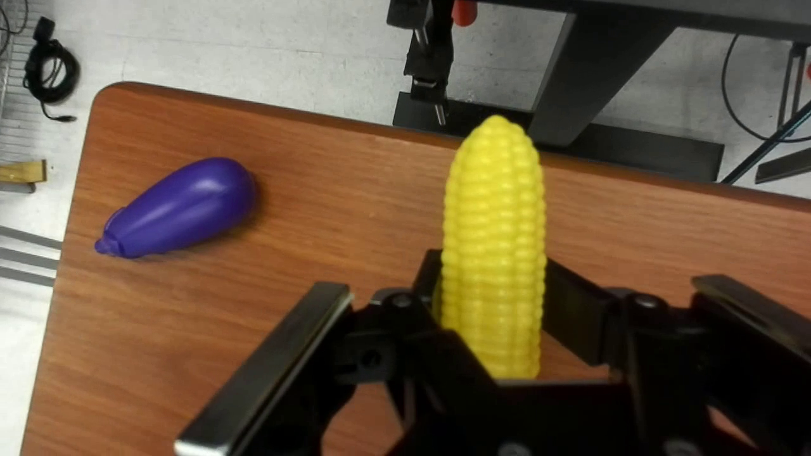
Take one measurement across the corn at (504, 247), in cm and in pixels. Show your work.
Actual size ~ 3.3 cm
Edges: (442, 243), (545, 250)
Size in pixels = sqrt((545 - 442)**2 + (250 - 243)**2) = 103 px
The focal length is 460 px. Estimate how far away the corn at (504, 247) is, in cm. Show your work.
Distance = focal length * actual size / size in pixels = 460 * 3.3 / 103 = 14.7 cm
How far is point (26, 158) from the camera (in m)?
1.199
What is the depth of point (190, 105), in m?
0.241
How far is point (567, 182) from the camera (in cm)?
20.5
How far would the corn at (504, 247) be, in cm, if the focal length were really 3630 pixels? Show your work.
Distance = focal length * actual size / size in pixels = 3630 * 3.3 / 103 = 116.3 cm
